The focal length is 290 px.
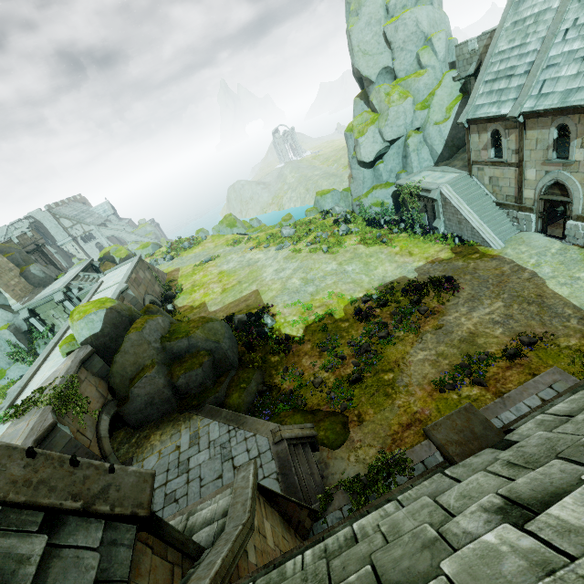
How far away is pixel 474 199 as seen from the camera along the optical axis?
837 inches

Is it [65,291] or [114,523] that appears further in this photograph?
[65,291]

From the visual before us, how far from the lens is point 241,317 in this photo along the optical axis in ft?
68.7

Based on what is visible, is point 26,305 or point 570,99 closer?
point 570,99

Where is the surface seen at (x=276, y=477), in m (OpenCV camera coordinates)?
(-0.61, 7.48, 11.77)

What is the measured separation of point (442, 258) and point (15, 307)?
37.4 m

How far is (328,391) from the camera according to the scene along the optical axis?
15.3 m

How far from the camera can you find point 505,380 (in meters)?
12.2

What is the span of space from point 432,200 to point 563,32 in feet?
35.1

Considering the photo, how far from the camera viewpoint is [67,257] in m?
65.1

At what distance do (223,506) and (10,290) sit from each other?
32343 millimetres

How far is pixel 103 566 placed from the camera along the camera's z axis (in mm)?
3959

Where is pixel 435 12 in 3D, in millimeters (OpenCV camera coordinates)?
(11882, -23122, 24141)

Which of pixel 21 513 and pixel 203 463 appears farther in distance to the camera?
pixel 203 463

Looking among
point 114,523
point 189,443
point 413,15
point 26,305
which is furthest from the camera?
point 26,305

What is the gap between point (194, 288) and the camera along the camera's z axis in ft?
103

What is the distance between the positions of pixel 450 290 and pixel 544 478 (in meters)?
17.1

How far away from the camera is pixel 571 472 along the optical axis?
8.64 ft

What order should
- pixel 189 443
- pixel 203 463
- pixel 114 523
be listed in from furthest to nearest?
pixel 189 443 → pixel 203 463 → pixel 114 523

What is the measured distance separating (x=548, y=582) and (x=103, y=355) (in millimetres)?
20540

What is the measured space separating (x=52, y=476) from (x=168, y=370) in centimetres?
1328

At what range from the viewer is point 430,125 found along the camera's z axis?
2492cm

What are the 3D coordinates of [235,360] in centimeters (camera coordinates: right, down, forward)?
(-361, 443, 1878)
